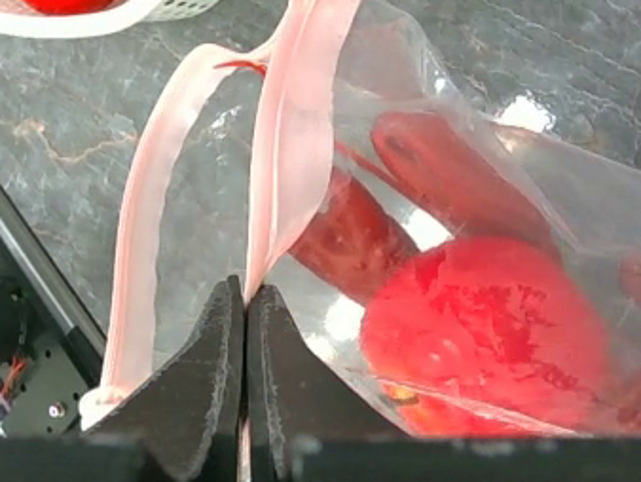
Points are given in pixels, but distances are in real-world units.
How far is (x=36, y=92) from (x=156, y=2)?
0.698ft

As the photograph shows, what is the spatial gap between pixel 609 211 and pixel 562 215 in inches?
0.85

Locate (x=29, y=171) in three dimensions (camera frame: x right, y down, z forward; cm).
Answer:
(-22.6, -5.4, 55.7)

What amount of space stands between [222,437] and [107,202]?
0.47m

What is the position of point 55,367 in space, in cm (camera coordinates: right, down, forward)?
(-19.4, 9.2, 53.4)

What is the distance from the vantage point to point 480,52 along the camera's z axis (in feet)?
1.28

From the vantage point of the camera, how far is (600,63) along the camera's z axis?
0.36 m

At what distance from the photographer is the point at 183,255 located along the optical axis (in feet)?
1.61

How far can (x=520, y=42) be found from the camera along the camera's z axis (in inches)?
15.03

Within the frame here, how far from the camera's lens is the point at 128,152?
1.668 ft

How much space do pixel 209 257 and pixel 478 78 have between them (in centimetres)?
20.2

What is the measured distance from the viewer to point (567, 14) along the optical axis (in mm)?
370

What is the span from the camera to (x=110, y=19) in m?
0.40

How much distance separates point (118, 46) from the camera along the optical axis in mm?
509

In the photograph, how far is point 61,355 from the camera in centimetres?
53.2

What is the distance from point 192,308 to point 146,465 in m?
0.46

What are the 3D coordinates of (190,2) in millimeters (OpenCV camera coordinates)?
(-78, -144, 435)
